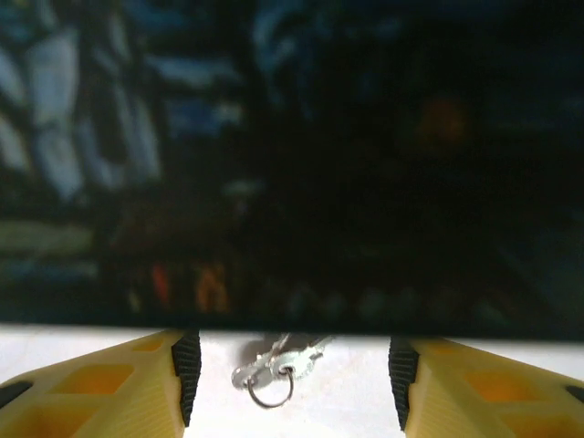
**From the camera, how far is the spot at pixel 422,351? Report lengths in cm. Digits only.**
7.7

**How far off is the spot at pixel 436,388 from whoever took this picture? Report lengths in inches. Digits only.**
2.6

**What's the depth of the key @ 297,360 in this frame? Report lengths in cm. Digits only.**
11.5

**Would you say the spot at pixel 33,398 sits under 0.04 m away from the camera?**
no

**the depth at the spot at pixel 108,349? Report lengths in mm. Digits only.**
78

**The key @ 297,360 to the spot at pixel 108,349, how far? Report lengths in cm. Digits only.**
5.9

